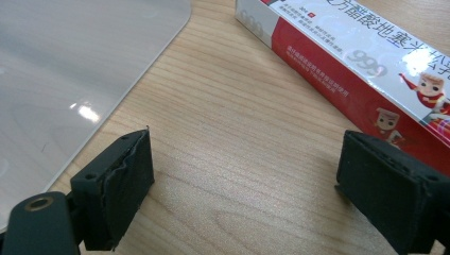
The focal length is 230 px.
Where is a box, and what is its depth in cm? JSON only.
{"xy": [377, 71], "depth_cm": 9.8}
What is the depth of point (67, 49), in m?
0.14
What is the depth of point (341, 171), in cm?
8.9
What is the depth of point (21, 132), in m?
0.11
